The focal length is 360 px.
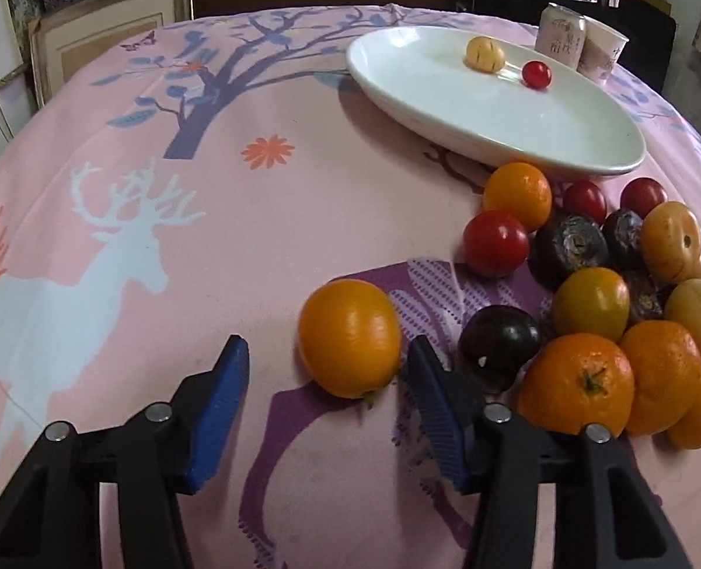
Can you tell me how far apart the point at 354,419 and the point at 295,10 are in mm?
544

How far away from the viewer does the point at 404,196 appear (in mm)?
187

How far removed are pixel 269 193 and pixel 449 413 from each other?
0.480 ft

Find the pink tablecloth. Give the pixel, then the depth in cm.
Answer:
[111, 233], 16.1 cm

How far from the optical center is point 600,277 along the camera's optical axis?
12.2 cm

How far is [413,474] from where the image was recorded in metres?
0.111

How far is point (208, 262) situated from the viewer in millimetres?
157

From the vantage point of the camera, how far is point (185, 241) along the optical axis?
0.164 meters

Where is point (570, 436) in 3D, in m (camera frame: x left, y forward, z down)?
(-0.057, 0.074, 0.040)

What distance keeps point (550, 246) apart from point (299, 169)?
14.1 centimetres

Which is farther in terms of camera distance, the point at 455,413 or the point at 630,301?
the point at 630,301

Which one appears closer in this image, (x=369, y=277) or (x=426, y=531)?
(x=426, y=531)

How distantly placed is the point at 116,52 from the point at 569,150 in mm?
570

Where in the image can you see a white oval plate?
(449, 116)

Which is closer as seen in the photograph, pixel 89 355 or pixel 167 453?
pixel 167 453

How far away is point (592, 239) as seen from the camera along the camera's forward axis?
150 mm

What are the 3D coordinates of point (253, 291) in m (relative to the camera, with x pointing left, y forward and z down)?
(0.041, 0.150, 0.003)

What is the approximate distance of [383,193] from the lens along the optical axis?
0.188 meters

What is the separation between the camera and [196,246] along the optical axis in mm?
162

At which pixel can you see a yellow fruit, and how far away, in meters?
(485,53), 0.280 meters

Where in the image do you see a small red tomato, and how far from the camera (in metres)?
(535, 74), 0.273 metres
